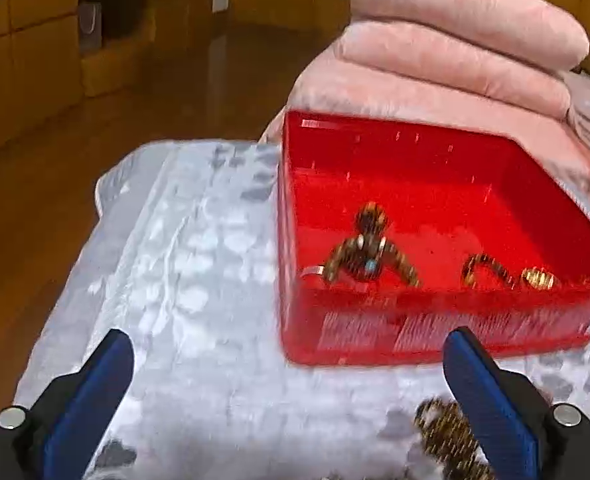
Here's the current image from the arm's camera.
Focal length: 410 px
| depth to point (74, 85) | 150.1 cm |
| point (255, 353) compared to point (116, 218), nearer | point (255, 353) |
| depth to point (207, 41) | 261.0 cm |
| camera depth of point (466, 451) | 18.2 cm |
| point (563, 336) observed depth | 23.5 cm |
